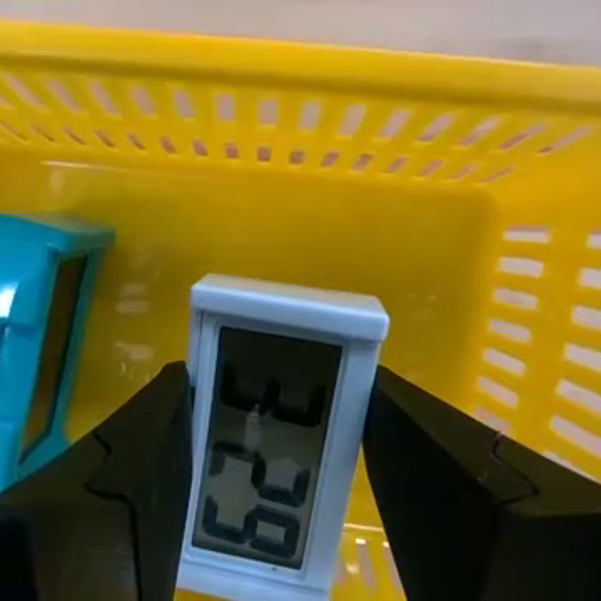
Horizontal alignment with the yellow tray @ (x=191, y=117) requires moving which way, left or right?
Left
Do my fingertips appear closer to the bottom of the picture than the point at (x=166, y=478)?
No
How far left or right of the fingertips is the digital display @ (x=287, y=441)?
1 mm to the right
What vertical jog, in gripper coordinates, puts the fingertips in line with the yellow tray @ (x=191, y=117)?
54 mm up
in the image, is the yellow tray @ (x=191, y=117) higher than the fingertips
Yes
